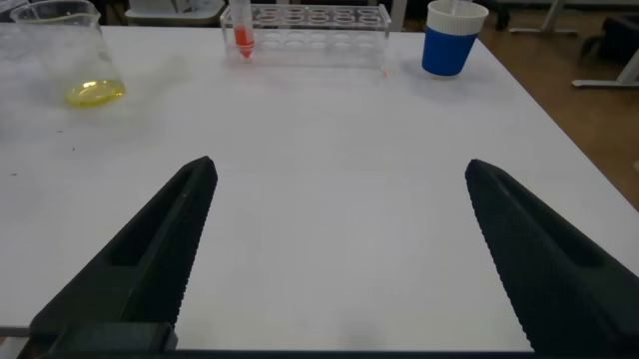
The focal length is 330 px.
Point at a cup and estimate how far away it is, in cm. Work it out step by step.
Pixel: (455, 18)
Edge pixels: (426, 35), (473, 40)
Span in the image = sqrt((473 - 426)^2 + (40 - 35)^2) = 47 px
Real span: about 6.4 cm
Distance from the camera = focal length * real span / span in the image = 330 * 6.4 / 47 = 44.9 cm
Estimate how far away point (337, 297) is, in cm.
24.0
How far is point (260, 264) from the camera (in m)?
0.258
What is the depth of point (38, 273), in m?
0.247
